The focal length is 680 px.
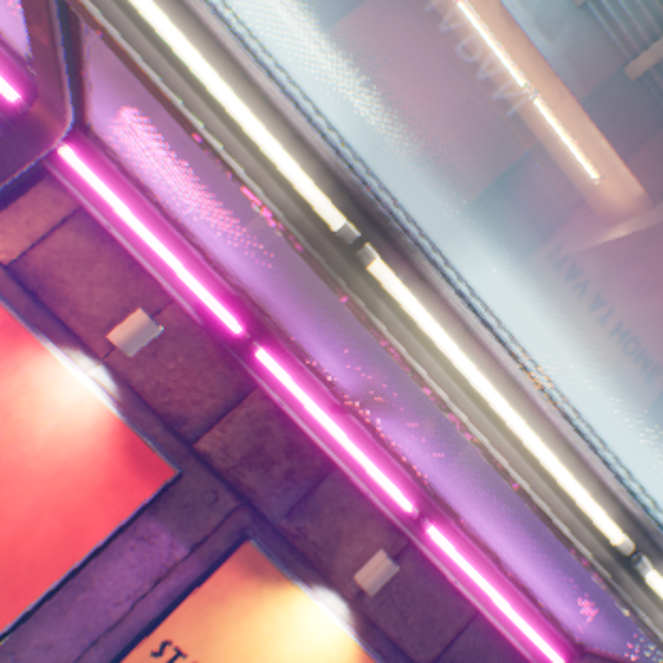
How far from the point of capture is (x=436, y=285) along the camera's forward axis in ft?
11.5

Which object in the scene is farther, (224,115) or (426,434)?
(426,434)

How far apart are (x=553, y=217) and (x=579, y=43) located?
18.3m

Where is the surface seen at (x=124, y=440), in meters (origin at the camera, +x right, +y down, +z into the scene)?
(-1.95, 1.11, 7.15)

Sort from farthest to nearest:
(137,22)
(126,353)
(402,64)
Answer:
(402,64) > (126,353) > (137,22)

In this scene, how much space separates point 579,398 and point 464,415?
50.9ft

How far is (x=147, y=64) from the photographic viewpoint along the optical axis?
3520 mm

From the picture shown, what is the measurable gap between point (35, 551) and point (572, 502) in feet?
17.9

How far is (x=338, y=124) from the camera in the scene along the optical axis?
2892 cm

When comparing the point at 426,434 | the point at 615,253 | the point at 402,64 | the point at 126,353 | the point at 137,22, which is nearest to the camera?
the point at 137,22

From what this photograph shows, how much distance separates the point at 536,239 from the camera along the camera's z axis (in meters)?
29.5

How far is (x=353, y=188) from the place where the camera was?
3457 mm

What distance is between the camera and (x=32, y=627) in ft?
23.3

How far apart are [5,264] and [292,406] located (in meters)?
3.11

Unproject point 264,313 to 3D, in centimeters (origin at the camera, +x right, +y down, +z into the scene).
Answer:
(-63, -17, 751)

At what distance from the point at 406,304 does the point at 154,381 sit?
4420 mm

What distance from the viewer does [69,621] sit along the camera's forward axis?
713cm

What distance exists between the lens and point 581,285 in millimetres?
16939

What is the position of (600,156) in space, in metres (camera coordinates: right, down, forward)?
(5.62, -3.62, 13.54)

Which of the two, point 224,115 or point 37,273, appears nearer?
point 224,115

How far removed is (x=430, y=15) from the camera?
1841 centimetres

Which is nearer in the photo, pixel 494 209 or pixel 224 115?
pixel 224 115

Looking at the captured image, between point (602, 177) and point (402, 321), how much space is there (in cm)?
1217
